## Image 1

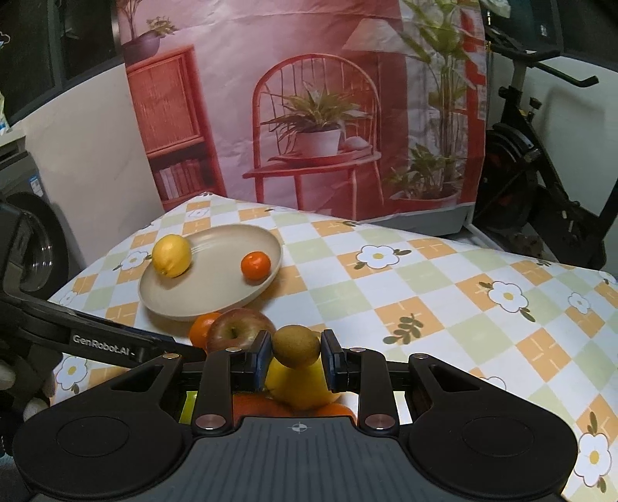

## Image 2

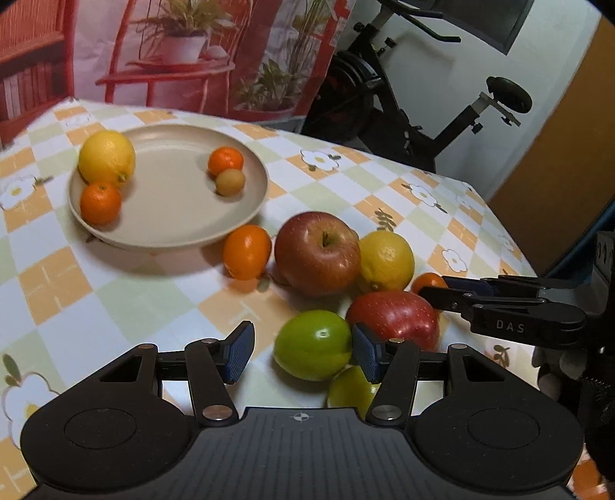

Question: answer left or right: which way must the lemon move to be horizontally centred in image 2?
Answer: right

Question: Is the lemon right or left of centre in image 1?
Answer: left

